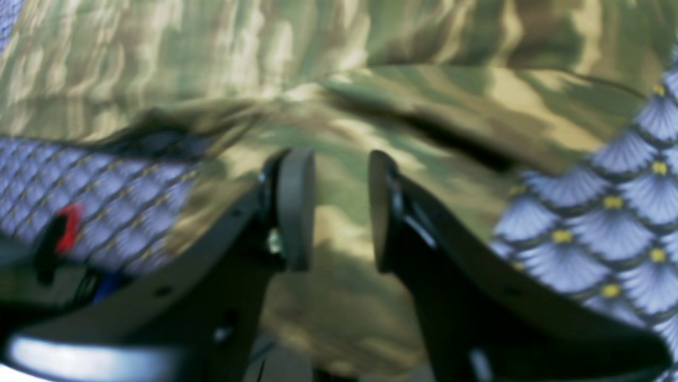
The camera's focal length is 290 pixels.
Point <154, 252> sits 21.9 cm from the camera.
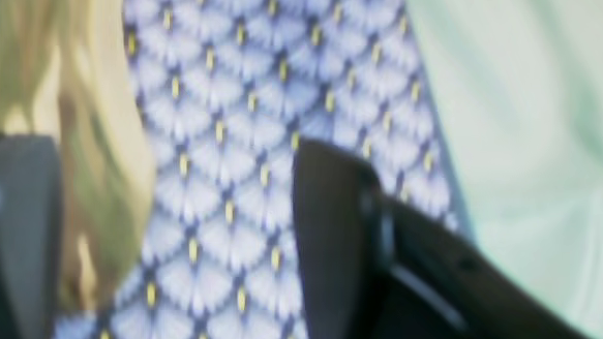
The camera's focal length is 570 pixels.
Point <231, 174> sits 25.0 cm from the camera.
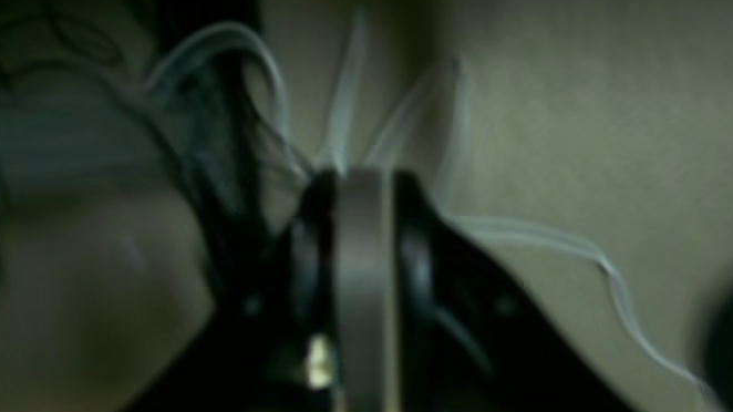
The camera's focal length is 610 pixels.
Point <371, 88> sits 30.9 cm from the camera.
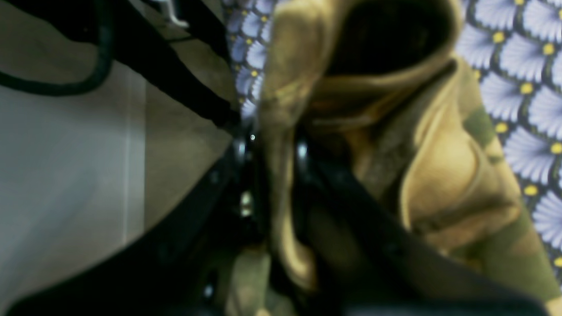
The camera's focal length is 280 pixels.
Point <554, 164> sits 15.2 cm from the camera.
